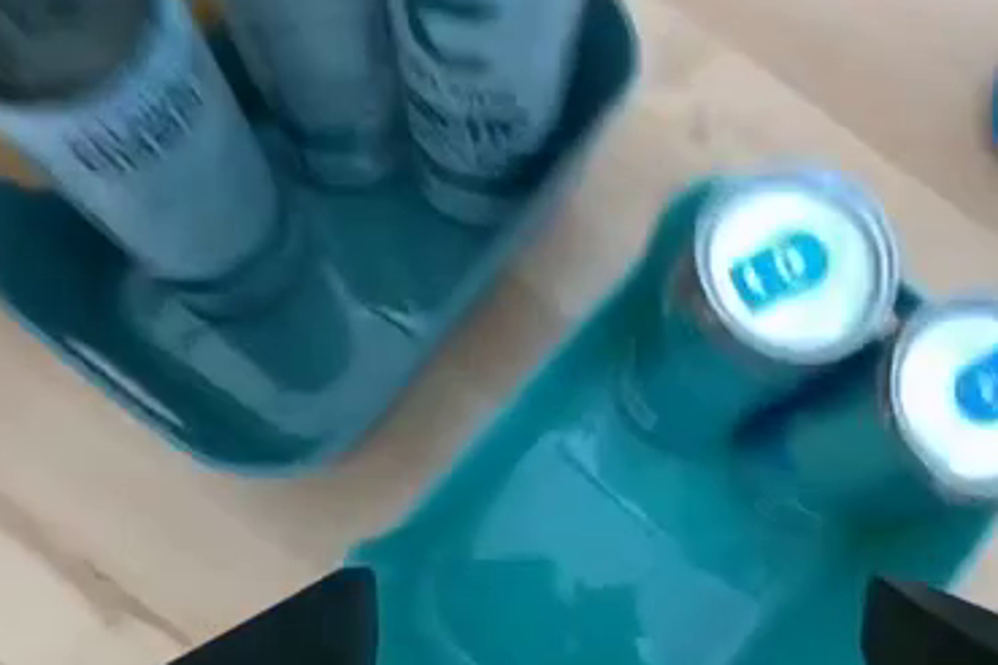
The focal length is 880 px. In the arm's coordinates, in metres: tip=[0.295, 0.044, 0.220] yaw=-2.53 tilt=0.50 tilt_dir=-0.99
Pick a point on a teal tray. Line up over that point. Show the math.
Teal tray: at (593, 633)
Spot straight below the gripper: (558, 578)
Error right in the picture ~ 0.014 m
Error up in the picture ~ -0.021 m
Picture right, in the arm's axes = (cos(yaw), sin(yaw)) = (cos(-2.53), sin(-2.53)) = (-0.819, -0.574)
Picture up, in the arm's axes = (-sin(yaw), cos(yaw)) = (0.574, -0.819)
Move = error right * picture right + error up * picture up = 0.014 * (-0.819, -0.574) + (-0.021) * (0.574, -0.819) = (-0.024, 0.009) m
Goal = tip + move = (0.295, 0.044) + (-0.024, 0.009) = (0.271, 0.053) m
Distance to move = sqrt((-0.024)**2 + 0.009**2) = 0.026 m
Lined up before the move (within 0.02 m)? 0.026 >= 0.02, so no
